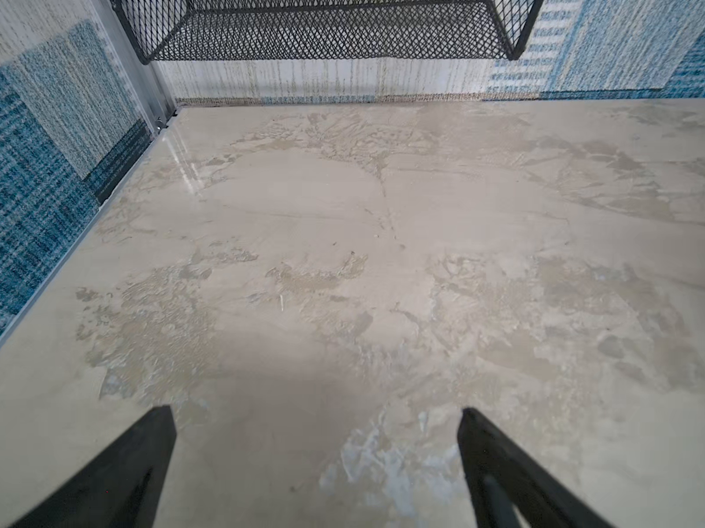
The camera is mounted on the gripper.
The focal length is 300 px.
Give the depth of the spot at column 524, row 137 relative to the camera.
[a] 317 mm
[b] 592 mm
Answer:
a
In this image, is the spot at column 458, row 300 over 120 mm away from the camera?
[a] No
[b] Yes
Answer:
b
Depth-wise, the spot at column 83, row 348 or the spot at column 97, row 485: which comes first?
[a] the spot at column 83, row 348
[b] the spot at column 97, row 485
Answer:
b
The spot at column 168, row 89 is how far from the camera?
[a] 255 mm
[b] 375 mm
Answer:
b
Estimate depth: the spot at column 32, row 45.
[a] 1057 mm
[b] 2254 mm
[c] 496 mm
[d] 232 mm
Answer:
d
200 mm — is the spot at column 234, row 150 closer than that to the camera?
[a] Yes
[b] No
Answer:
b
